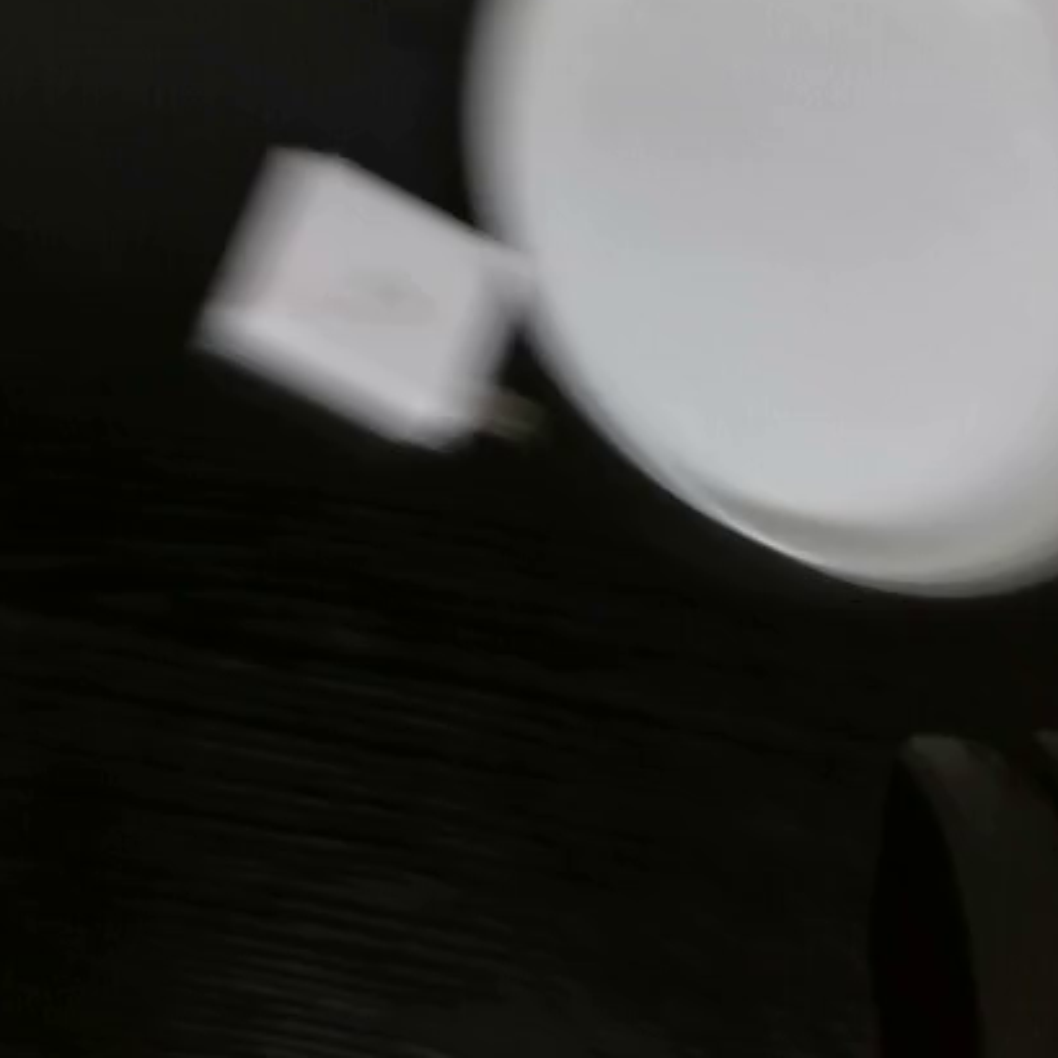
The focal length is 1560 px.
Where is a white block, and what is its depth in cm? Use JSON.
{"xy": [360, 303], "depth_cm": 34.7}
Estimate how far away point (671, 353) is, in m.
0.391
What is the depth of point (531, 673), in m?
0.369
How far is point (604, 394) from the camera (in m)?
0.382
